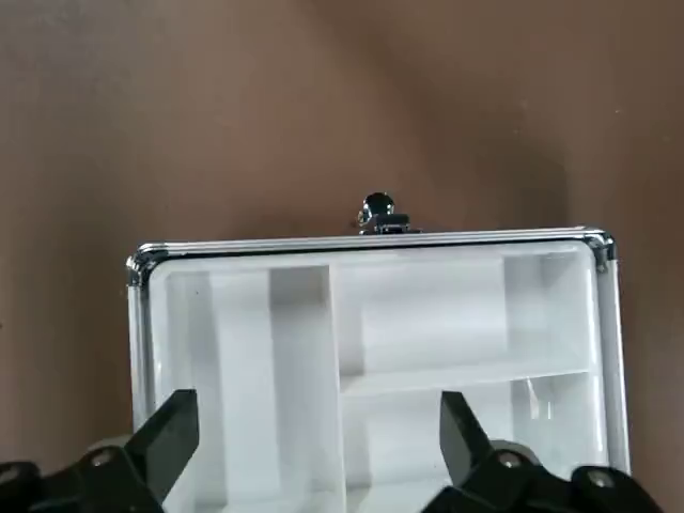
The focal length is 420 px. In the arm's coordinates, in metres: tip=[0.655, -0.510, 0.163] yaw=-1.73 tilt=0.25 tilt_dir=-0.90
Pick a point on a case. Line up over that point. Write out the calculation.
Case: pixel (319, 347)
Going straight down, the gripper lands at: (307, 358)
Gap right in the picture ≈ 0.006 m
Gap up in the picture ≈ 0.006 m
Picture right, in the arm's axes = (cos(yaw), sin(yaw)) = (cos(-1.73), sin(-1.73)) = (-0.159, -0.987)
Picture up, in the arm's axes = (-sin(yaw), cos(yaw)) = (0.987, -0.159)
Move = gap right × picture right + gap up × picture up = 0.006 × (-0.159, -0.987) + 0.006 × (0.987, -0.159) = (0.005, -0.007) m
Target = tip + move = (0.655, -0.510) + (0.005, -0.007) = (0.660, -0.517) m
Distance to move = √(0.005² + (-0.007)²) = 0.009 m
Lined up to begin with (within 0.02 m)? 0.009 < 0.02, so yes
